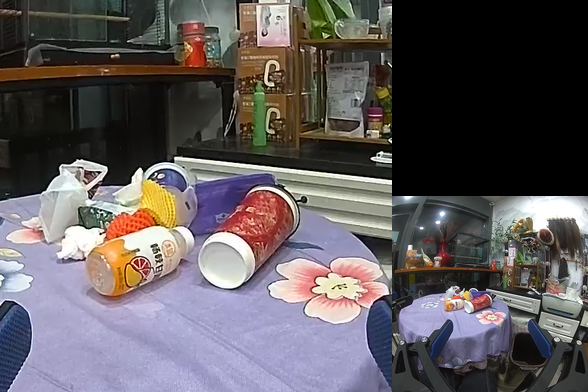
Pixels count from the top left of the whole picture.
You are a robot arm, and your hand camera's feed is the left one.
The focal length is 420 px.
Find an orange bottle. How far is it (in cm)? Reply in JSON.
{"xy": [140, 261], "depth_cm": 44.5}
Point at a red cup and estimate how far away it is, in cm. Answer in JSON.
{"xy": [253, 234], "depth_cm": 47.4}
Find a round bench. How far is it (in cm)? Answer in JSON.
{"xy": [130, 374], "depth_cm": 31.5}
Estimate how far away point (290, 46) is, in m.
1.29
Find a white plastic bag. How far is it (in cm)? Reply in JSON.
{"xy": [65, 196], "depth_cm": 59.7}
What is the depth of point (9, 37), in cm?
100.6
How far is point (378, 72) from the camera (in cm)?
115.4
